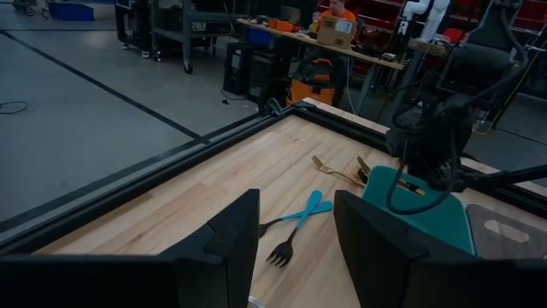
**Question:** Is the surface at [193, 196] set back farther from the camera than the surface at [162, 44]? (yes/no)
**Answer:** No

**Question:** Compute the depth of the surface at [203, 79] in camera coordinates. Answer in a sentence.
**Answer:** From the lens, the surface at [203, 79] is about 3.49 metres away.

**Question:** ok so the surface at [261, 96] and the surface at [414, 239], which one is further away from the camera in this shot
Answer in a sentence.
**Answer:** Of the surface at [261, 96] and the surface at [414, 239], the one sitting further away is the surface at [261, 96].

**Question:** Between the surface at [512, 155] and the surface at [325, 25], which is further from where the shot was taken? Answer in a sentence.
**Answer:** Between the surface at [325, 25] and the surface at [512, 155], the object deeper in the scene is the surface at [512, 155].

**Question:** The surface at [414, 239] is how far from the surface at [193, 196]? Answer in a sentence.
**Answer:** Measured point to point, the surface at [193, 196] and the surface at [414, 239] are 0.42 metres apart.

**Question:** Distance of the surface at [162, 44] relative to the surface at [261, 96]? Answer in a sentence.
**Answer:** The direct distance between the surface at [261, 96] and the surface at [162, 44] works out to 1.86 metres.

